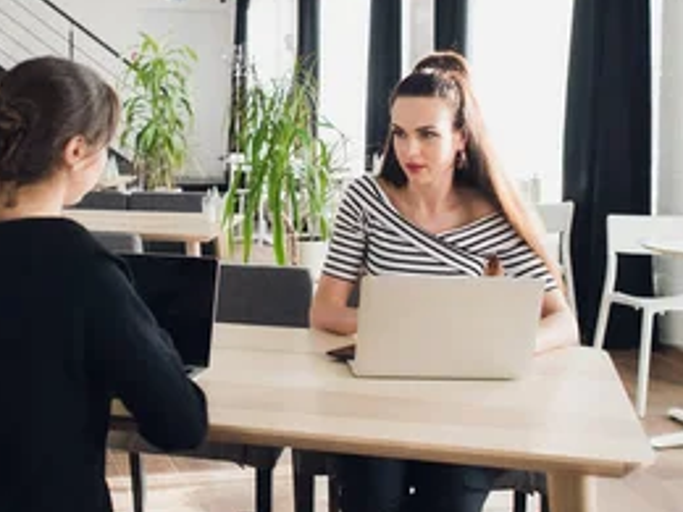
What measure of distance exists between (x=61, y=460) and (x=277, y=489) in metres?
2.22

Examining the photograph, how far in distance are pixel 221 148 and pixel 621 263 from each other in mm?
8402

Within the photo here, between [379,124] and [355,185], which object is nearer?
[355,185]

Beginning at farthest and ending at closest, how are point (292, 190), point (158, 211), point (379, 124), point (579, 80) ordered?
1. point (379, 124)
2. point (579, 80)
3. point (158, 211)
4. point (292, 190)

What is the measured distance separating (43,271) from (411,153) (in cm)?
120

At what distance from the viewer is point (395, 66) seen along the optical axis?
8797mm

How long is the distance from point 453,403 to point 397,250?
2.26 ft

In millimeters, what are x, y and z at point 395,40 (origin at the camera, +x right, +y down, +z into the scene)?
(408, -1653, 8782)

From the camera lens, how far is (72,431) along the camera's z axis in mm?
1389

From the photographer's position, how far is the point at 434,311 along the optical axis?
6.14 feet

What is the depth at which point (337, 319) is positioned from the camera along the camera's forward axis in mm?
2373

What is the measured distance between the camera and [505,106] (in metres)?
7.37

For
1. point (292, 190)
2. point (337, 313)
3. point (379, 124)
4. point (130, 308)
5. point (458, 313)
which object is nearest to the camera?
point (130, 308)

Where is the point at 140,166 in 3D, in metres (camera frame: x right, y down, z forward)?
(-1.01, -0.45, 5.68)

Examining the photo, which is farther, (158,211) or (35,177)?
(158,211)

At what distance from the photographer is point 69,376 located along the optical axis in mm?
1369

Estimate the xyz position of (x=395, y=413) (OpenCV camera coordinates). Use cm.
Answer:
(8, 23, 174)

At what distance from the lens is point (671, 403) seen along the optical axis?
4842 mm

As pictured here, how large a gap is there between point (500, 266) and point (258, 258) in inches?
80.2

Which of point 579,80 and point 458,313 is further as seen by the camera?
point 579,80

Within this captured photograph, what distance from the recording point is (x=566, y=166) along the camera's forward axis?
618cm

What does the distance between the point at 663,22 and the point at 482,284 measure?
4.33m

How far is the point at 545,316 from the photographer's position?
233 centimetres
